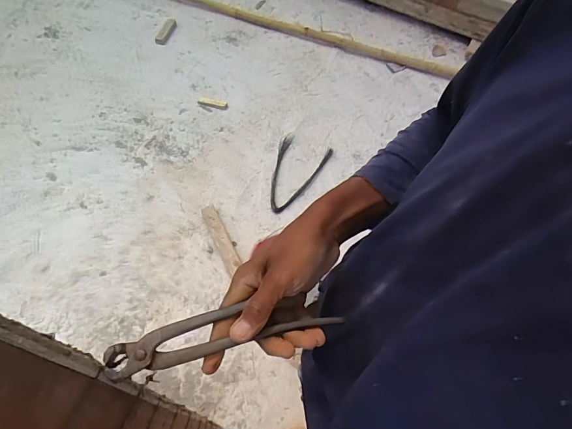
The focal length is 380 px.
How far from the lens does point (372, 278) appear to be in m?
0.362

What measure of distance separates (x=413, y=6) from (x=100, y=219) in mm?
2234

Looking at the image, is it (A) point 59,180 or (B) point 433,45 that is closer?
(A) point 59,180

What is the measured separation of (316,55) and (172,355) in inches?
91.97

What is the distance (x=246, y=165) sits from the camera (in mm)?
1848

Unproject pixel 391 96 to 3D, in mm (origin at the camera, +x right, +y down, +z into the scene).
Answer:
(600, -677, 2153)

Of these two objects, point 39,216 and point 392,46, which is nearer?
point 39,216

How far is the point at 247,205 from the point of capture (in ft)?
5.639

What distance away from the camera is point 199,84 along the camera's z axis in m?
2.151

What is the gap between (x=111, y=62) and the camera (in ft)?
6.855

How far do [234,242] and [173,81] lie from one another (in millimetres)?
1105

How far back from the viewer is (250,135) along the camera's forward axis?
197.3 centimetres

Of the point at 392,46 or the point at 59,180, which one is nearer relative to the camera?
the point at 59,180

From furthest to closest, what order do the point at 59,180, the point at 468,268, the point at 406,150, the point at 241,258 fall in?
the point at 59,180 > the point at 241,258 > the point at 406,150 > the point at 468,268

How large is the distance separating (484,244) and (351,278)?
0.183m

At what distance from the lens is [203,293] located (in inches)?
58.47

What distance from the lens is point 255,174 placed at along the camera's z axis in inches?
71.55

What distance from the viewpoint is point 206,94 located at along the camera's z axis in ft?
6.934

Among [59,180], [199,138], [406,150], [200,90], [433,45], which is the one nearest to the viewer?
[406,150]

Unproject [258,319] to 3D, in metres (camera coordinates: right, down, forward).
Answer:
(-0.025, 0.096, 0.345)

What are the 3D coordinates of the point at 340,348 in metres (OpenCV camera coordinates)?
(0.056, 0.139, 0.391)

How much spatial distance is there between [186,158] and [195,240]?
18.71 inches

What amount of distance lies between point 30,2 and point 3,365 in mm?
2586
